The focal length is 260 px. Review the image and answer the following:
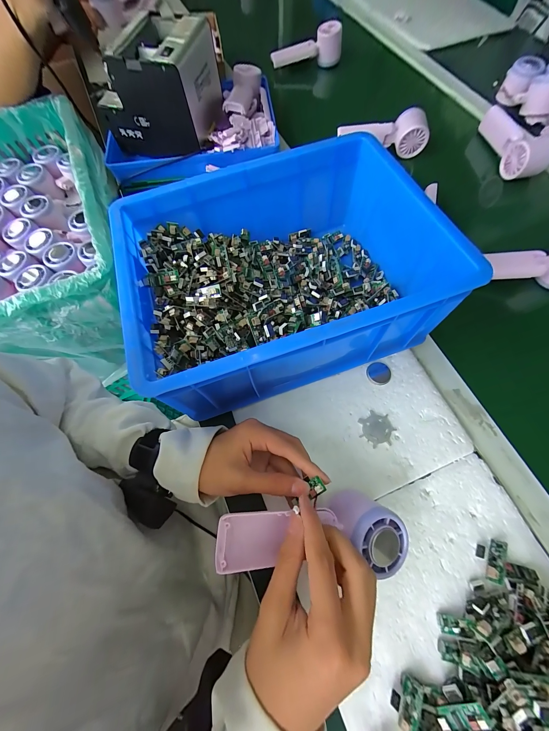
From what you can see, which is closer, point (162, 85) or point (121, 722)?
point (121, 722)

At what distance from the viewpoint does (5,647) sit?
0.14 metres

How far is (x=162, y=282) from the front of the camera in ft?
0.98

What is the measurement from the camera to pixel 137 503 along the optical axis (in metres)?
0.27

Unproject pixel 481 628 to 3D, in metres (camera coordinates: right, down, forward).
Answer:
(0.183, 0.233, 0.231)

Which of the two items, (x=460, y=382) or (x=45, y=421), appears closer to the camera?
(x=45, y=421)

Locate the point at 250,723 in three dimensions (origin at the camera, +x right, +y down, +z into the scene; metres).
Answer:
(-0.015, 0.226, 0.164)

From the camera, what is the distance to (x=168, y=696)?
0.742 feet

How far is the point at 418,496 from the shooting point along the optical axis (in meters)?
0.29

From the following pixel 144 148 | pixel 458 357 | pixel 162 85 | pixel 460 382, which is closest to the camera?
pixel 460 382

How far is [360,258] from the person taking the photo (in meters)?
0.40

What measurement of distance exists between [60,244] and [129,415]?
356mm

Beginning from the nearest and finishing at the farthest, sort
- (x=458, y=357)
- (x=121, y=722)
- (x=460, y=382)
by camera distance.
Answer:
1. (x=121, y=722)
2. (x=460, y=382)
3. (x=458, y=357)

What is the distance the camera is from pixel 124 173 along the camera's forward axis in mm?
467

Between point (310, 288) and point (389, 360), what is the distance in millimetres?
141

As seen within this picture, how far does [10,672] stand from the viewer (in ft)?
0.46

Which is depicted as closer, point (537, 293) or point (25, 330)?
point (25, 330)

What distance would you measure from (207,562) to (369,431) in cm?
28.1

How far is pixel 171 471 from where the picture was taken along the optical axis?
0.846 ft

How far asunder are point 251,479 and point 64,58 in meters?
1.12

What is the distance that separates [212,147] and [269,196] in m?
0.21

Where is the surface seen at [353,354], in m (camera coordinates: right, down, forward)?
(0.097, -0.013, 0.321)

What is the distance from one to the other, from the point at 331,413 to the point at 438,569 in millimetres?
187
